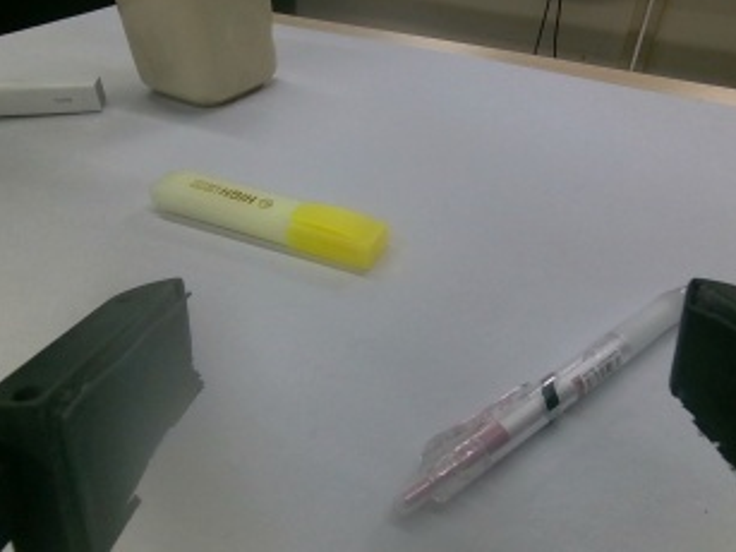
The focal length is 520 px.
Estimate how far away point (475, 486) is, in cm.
15.0
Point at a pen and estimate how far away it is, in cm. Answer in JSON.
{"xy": [471, 447], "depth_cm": 15.2}
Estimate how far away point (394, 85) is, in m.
0.39
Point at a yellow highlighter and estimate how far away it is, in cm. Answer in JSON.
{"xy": [324, 231], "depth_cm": 22.4}
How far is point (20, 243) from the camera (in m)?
0.24
